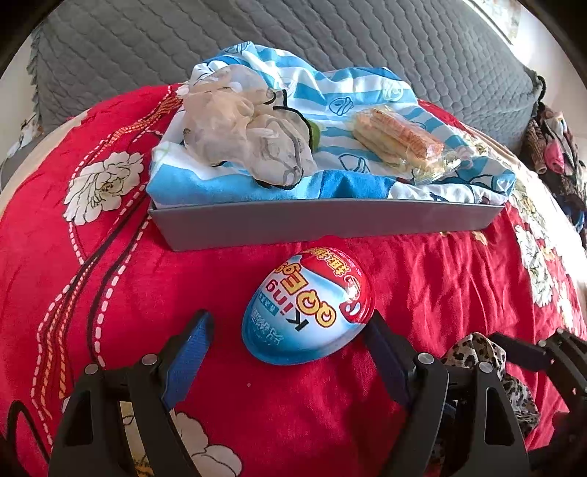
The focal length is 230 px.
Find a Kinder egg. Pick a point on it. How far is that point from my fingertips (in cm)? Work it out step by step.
Where the fingertips would meet: at (289, 310), depth: about 13.1 cm
Kinder egg: at (314, 302), depth: about 8.7 cm
Ahead = object depth - fingertip depth = 8.7 - 13.1 = -4.4 cm
Right of the fingertips: about 1.0 cm
Down from the fingertips: about -1.5 cm
Distance = sqrt(ahead^2 + right^2 + down^2) = sqrt((-4.4)^2 + 1.0^2 + (-1.5)^2) = 4.8 cm
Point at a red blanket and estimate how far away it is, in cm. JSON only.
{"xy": [96, 287], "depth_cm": 10.2}
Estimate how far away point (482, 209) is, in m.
0.145
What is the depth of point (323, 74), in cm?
22.8
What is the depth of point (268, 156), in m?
0.097
